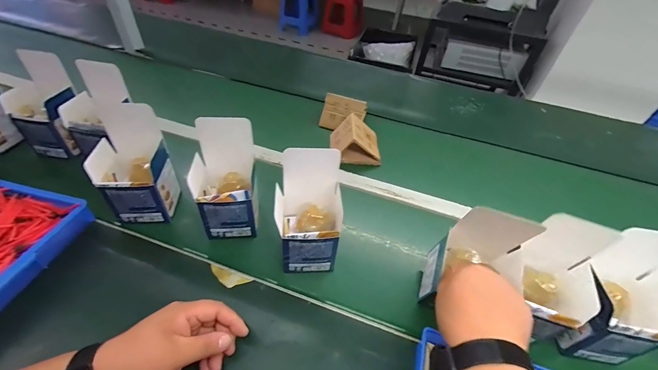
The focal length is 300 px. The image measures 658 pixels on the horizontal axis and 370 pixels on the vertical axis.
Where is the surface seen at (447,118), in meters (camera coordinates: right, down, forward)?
(0.361, -0.203, 0.913)

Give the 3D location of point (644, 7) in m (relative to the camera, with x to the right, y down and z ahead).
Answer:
(1.641, -0.927, 1.565)

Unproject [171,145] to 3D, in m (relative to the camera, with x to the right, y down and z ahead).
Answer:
(-0.379, -0.096, 0.722)

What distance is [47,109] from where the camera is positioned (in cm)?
53.1

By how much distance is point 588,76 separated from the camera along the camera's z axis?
6.034ft

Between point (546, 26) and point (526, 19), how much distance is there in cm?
12.5

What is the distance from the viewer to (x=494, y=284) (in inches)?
11.54

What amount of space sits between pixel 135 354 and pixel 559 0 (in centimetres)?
251.0

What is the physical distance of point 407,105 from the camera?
966mm

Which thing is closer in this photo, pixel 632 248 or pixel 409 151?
pixel 632 248

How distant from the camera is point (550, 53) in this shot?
1.836m

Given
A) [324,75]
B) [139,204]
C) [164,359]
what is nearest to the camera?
[164,359]

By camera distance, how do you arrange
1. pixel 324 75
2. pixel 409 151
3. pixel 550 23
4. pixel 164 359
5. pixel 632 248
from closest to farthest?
pixel 164 359 → pixel 632 248 → pixel 409 151 → pixel 324 75 → pixel 550 23

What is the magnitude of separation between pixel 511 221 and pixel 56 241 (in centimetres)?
61.7

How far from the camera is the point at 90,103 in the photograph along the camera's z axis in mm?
495

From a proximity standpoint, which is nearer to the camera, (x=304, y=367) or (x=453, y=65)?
(x=304, y=367)

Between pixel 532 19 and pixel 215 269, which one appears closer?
pixel 215 269

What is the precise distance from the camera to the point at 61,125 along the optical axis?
1.771 feet

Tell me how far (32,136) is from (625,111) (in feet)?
8.933

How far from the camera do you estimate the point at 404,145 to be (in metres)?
0.844

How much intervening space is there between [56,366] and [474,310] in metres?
0.411

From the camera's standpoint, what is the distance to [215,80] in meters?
0.913

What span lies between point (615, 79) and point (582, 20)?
444 millimetres
